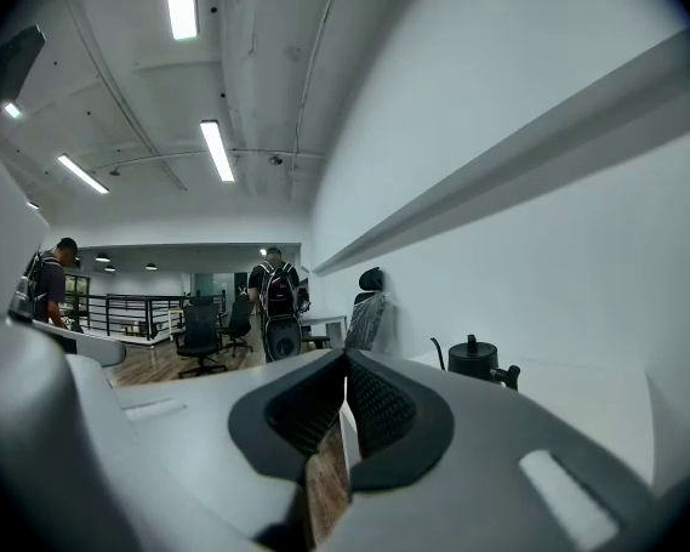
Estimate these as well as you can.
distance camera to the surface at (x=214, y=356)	287 centimetres.
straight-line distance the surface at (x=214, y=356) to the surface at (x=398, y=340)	337 centimetres.
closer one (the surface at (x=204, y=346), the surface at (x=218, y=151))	The surface at (x=218, y=151).
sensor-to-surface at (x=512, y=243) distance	54 centimetres.
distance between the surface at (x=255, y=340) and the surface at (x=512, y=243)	486 centimetres.
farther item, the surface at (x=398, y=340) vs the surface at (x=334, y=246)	The surface at (x=334, y=246).
